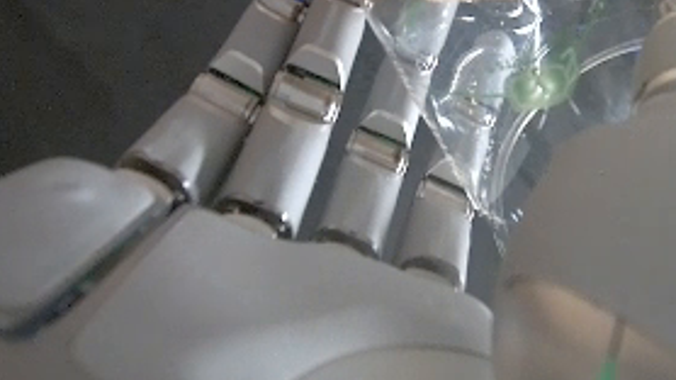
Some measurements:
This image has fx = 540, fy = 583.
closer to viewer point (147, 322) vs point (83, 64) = point (147, 322)
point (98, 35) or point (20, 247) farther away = point (98, 35)
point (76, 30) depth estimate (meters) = 0.46
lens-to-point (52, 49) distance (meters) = 0.45
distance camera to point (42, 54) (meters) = 0.45
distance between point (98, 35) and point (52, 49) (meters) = 0.03
